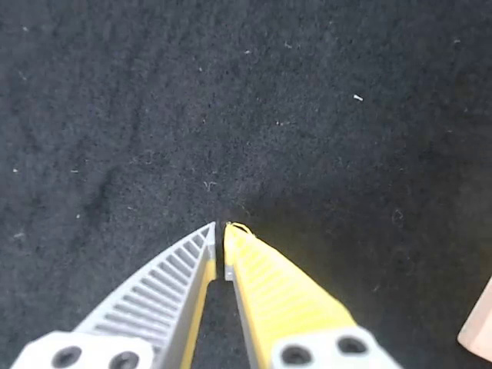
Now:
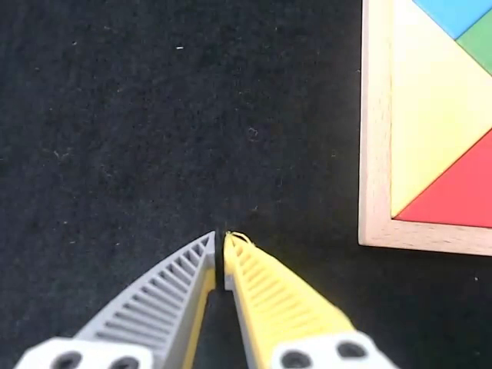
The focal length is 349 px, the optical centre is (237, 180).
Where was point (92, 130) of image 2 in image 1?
[238, 152]
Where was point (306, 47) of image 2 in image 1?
[483, 141]
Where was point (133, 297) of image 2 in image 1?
on the gripper
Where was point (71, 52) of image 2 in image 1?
[240, 60]
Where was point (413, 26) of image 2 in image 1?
out of view
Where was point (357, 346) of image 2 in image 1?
on the gripper
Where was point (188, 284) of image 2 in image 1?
on the gripper
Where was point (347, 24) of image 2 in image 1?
out of view
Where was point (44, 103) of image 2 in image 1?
[195, 105]
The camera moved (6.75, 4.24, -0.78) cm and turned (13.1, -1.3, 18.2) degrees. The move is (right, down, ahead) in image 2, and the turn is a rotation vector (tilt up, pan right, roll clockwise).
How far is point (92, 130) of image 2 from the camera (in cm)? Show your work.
In image 1: (238, 152)
Lens distortion: small
Without the rotation = (238, 152) rotated by (-13.1, 1.3, -18.2) degrees = (250, 231)
Shift in x = 250 - 92 = 158 px
Pixels from centre = 250 - 237 = 13 px
Depth = (focal length · move right - pixels from centre · move ahead) / shift = (349 · 6.75 - 13 · (-0.78)) / 158 = (2355.75 - (-10.14)) / 158 = 2365.89 / 158 = 15.0 cm
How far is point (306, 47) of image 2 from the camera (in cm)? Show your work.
In image 1: (483, 141)
Lens distortion: small
Without the rotation = (483, 141) rotated by (-13.1, 1.3, -18.2) degrees = (477, 144)
Shift in x = 477 - 306 = 171 px
Pixels from centre = 477 - 237 = 240 px
Depth = (focal length · move right - pixels from centre · move ahead) / shift = (349 · 6.75 - 240 · (-0.78)) / 171 = (2355.75 - (-187.2)) / 171 = 2542.95 / 171 = 14.9 cm
